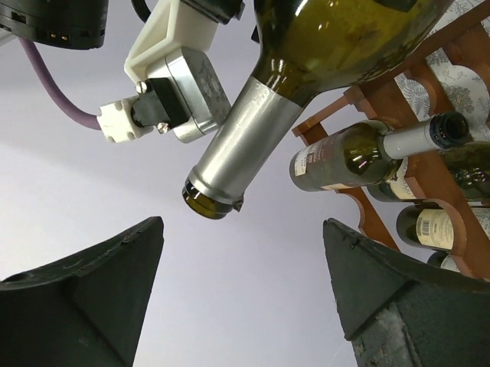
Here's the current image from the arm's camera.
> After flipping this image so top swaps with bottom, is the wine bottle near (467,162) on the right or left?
Right.
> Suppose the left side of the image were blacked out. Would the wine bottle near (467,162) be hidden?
No.
